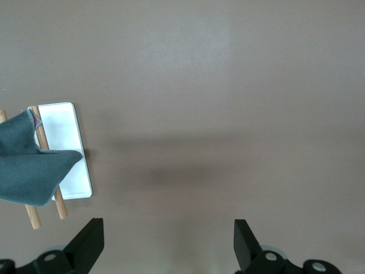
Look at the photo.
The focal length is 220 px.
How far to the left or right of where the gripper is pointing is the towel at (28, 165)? 25 centimeters left
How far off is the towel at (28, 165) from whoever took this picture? 37 centimeters
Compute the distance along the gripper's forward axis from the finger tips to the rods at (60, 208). 29 centimeters
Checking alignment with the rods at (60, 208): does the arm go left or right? left
